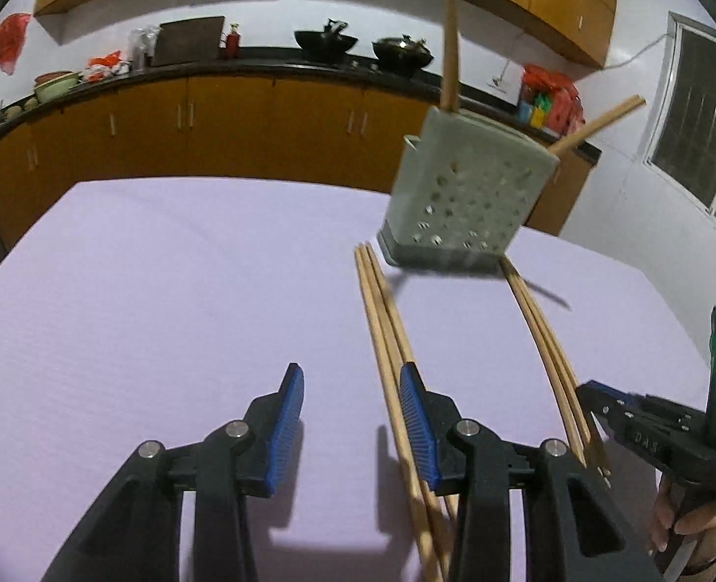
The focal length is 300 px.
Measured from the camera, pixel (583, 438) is seven inches away.
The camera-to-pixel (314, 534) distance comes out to four inches.
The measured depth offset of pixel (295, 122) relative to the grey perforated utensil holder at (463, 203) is thirty-six inches.
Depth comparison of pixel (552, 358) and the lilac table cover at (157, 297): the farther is pixel (552, 358).
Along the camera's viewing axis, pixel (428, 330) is nine inches out.
